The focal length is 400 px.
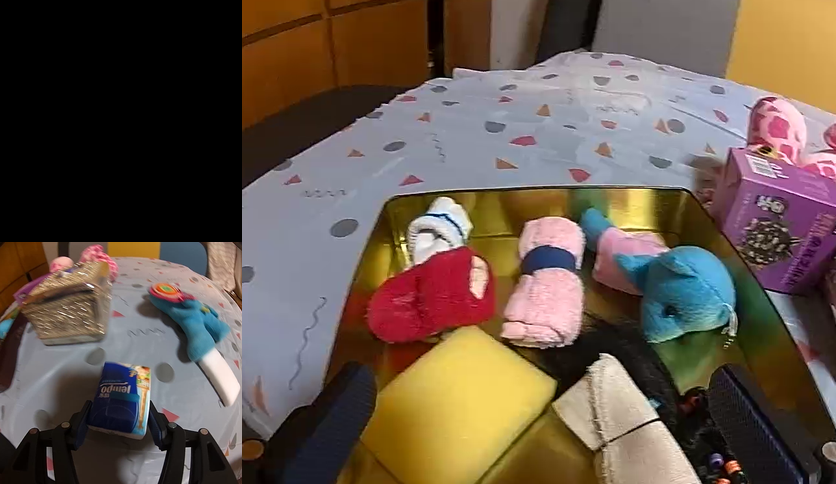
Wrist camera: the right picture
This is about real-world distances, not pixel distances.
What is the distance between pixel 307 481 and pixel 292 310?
265mm

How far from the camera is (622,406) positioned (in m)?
0.192

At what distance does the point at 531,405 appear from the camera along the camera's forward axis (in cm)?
20.5

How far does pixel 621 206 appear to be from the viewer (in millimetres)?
357

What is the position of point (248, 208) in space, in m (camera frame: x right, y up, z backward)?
(-0.354, 0.043, -0.390)

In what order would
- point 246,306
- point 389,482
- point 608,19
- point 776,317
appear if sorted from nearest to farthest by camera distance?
1. point 389,482
2. point 776,317
3. point 246,306
4. point 608,19

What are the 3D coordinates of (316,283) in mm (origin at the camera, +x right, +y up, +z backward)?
(-192, -35, -305)

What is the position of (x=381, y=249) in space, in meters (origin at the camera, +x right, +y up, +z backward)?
(-0.125, -0.006, -0.300)

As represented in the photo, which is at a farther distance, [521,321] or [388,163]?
[388,163]

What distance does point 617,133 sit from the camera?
0.541 m

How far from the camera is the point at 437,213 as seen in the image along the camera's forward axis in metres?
0.298

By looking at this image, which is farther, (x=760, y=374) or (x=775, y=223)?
(x=775, y=223)

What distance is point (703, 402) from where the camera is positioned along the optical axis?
0.197m

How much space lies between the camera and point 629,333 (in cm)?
25.5

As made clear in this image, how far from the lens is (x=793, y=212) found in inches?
10.67

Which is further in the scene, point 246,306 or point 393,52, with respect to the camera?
point 393,52

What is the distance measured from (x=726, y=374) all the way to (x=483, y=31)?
1.506m

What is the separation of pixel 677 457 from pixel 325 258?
325mm

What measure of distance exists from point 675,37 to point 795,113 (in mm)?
683

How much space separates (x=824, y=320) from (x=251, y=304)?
0.511 m

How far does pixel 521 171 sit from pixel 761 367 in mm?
328

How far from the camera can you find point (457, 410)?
193 mm

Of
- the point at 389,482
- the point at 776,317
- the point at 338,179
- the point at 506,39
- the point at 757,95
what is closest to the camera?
the point at 389,482
